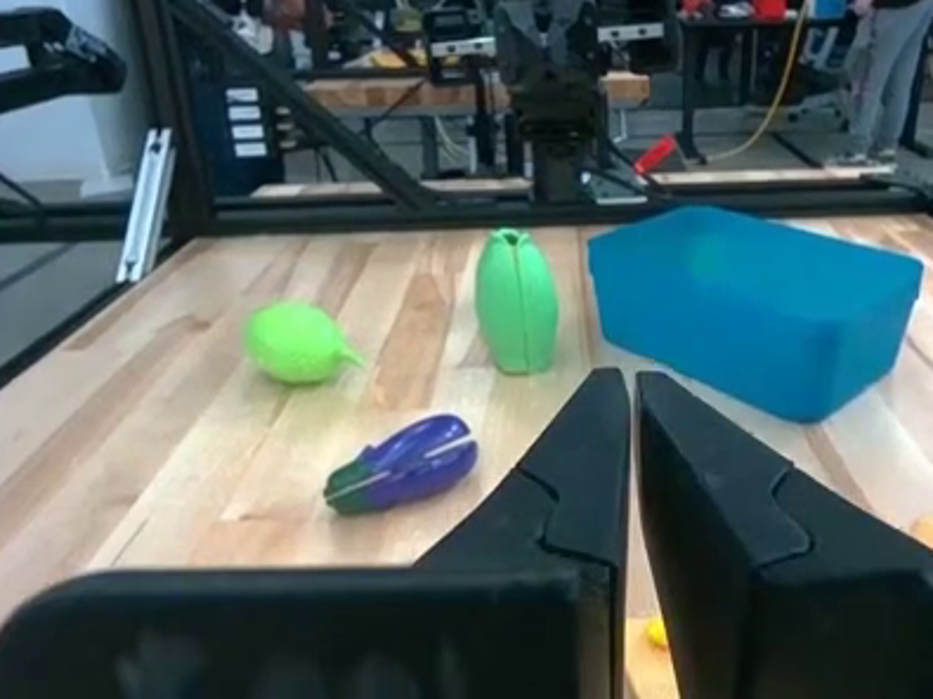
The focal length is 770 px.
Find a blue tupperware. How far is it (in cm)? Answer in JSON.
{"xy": [780, 348], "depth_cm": 42.2}
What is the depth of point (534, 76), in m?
0.569
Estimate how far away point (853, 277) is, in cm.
50.5
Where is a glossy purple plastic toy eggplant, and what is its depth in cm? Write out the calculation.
Position in the image: (407, 466)
Opposite edges: (331, 505), (471, 436)
Size in the image = √((471 − 331)² + (505 − 436)²) = 156 px
Actual size ≈ 7.2 cm
Distance = focal length × actual size ÷ size in the image = 770 × 7.2 ÷ 156 = 35.5 cm
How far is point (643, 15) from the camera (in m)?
0.563
